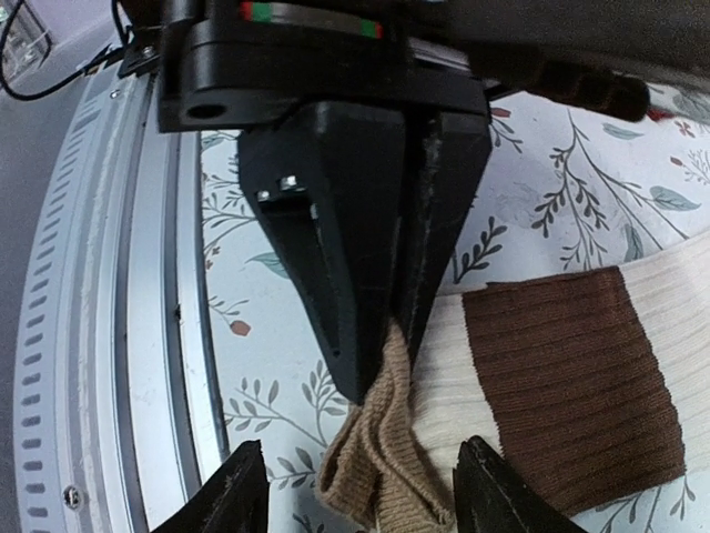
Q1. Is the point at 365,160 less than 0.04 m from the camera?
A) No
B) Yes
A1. A)

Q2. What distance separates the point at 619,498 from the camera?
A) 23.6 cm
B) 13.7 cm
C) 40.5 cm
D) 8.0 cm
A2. D)

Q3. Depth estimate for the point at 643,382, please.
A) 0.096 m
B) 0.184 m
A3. A)

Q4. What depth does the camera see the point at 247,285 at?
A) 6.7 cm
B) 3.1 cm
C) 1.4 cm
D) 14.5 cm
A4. D)

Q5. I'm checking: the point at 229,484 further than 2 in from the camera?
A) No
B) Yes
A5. B)

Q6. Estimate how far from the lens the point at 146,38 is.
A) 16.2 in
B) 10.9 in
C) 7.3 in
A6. B)

